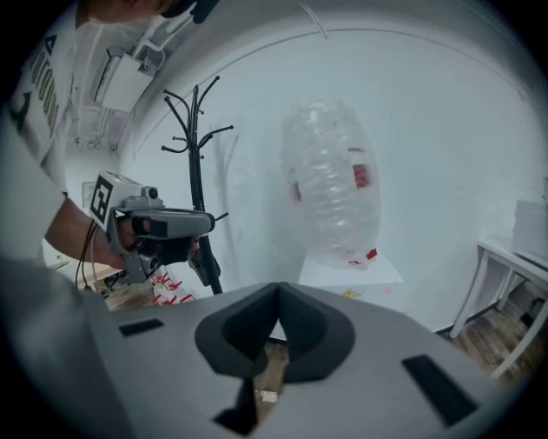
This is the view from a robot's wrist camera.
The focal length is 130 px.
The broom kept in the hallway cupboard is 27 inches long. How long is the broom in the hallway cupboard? The broom is 27 inches long.
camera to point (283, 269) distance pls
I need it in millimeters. about 662mm
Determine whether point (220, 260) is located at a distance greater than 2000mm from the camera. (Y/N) N
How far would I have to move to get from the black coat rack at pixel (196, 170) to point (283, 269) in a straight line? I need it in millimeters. about 636mm
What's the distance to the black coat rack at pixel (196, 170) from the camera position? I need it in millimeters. about 514mm
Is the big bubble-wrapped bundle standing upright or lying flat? It is standing upright.
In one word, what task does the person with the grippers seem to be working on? Packing
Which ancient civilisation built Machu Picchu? The Inca
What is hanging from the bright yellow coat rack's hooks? The coat rack is black, not yellow, and its upper hooks look empty.
